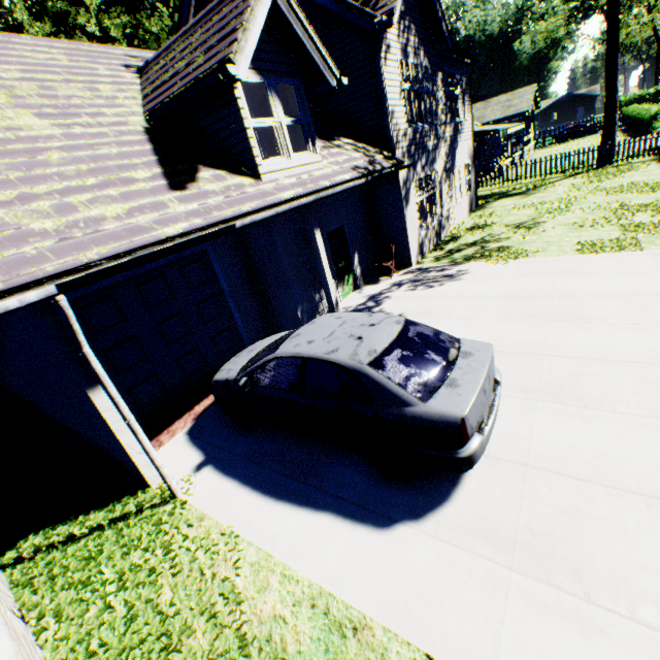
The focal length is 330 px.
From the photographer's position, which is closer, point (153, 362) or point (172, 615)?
point (172, 615)

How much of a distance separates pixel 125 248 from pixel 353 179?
18.8ft

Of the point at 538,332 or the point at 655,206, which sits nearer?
the point at 538,332

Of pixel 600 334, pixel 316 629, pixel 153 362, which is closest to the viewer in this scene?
pixel 316 629

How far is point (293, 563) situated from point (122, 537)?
254 cm

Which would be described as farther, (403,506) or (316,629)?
(403,506)

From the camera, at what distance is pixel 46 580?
4133 millimetres

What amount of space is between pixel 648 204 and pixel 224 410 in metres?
15.2

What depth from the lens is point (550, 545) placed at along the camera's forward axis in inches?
125

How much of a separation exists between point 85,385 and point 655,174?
74.1ft

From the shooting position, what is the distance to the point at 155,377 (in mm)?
7164

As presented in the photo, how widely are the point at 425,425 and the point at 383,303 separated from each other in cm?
624

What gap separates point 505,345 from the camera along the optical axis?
621cm

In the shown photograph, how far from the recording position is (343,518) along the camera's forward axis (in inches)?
155

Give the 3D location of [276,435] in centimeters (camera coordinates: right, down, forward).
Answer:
(-90, 178, 557)

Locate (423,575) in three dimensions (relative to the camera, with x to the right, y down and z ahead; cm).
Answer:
(91, 239, 320)

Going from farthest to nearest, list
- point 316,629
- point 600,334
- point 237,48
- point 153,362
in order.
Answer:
point 153,362
point 600,334
point 237,48
point 316,629

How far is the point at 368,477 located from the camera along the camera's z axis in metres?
4.36

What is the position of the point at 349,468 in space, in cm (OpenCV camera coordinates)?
(26, 192, 457)

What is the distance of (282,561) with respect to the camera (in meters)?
3.68

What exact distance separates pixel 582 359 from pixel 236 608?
592cm

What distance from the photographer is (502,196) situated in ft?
64.6

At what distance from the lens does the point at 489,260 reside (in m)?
10.5
